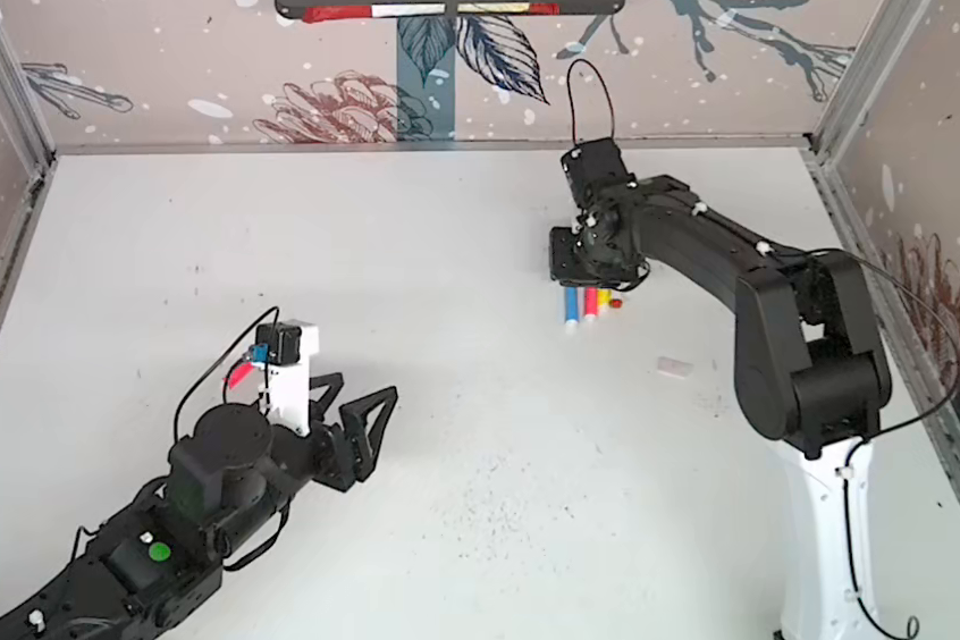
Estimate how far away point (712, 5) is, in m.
1.110
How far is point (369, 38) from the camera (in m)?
1.143
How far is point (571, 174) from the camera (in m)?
0.903
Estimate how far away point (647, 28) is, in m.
1.136
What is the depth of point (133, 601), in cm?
55.3
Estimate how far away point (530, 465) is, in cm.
91.4
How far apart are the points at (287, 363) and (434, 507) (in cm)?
31.4
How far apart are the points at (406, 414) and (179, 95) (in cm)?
57.8
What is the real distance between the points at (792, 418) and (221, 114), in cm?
89.5
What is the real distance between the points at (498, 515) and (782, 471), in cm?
34.0
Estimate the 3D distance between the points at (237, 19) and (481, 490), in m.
0.676
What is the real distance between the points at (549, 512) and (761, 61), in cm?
70.4
